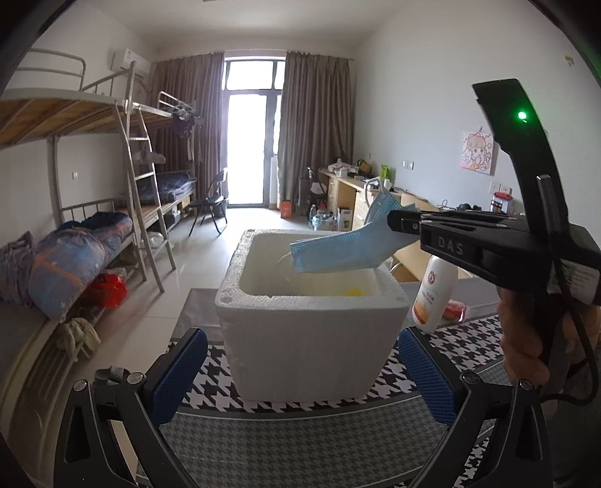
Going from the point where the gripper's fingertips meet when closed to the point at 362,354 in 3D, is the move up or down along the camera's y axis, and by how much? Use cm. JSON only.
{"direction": "down", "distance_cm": 5.7}

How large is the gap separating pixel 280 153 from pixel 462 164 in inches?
104.16

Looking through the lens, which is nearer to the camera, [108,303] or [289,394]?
[289,394]

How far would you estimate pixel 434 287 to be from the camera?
1.110 feet

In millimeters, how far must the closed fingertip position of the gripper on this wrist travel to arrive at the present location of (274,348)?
82

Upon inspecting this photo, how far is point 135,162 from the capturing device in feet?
4.375

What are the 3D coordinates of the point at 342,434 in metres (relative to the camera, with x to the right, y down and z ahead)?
(0.047, 0.200, 0.210)

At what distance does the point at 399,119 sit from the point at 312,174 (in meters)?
1.390

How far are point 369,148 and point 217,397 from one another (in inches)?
128.67

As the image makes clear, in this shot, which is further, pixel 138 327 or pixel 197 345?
pixel 138 327

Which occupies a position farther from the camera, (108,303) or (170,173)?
(170,173)

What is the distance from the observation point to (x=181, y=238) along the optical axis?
2484 millimetres

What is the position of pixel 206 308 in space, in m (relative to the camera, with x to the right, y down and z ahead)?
(-0.176, 0.087, 0.397)

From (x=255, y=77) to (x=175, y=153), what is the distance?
69.25 inches

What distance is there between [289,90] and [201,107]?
4.473ft

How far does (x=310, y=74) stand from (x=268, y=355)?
3.904 m

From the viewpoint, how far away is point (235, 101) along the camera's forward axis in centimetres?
287.0

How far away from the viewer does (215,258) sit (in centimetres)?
212.0

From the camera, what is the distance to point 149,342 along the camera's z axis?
1.106 metres

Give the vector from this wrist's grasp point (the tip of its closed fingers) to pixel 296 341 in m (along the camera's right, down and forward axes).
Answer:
(-0.004, 0.034, 0.062)

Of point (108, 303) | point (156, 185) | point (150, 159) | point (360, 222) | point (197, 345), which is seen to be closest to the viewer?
point (197, 345)

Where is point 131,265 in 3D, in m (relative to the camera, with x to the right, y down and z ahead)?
(-1.530, 0.032, 1.667)

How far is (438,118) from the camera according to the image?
1438 millimetres

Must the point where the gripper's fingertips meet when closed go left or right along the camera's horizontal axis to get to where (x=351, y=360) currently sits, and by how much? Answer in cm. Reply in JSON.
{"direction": "right", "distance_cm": 5.0}

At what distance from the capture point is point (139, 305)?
137.4 centimetres

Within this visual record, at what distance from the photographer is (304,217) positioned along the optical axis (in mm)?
3358

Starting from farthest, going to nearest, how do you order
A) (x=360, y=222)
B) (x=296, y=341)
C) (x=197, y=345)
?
(x=360, y=222) > (x=296, y=341) > (x=197, y=345)
